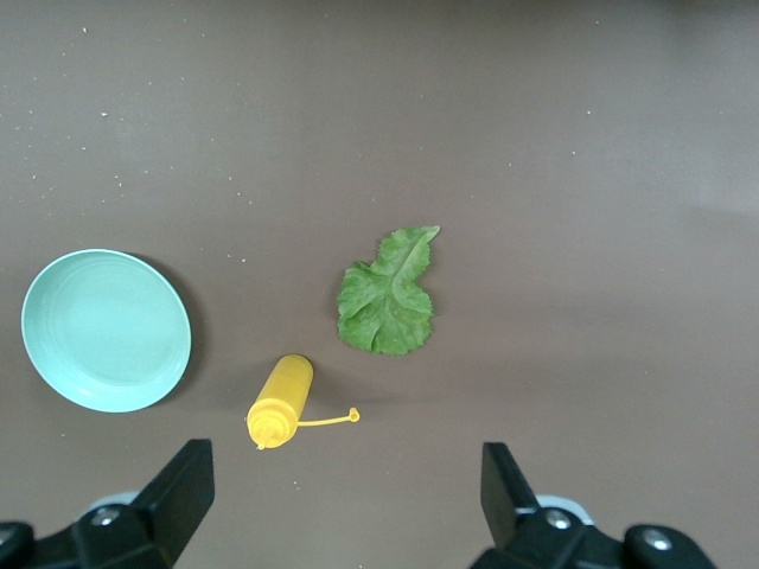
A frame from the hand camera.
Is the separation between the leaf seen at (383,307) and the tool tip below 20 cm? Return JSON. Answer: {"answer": false}
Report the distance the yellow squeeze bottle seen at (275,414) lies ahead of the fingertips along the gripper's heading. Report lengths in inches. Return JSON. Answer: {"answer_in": 9.8}
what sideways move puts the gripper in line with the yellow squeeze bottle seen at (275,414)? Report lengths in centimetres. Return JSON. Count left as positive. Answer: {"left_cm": 8.5}
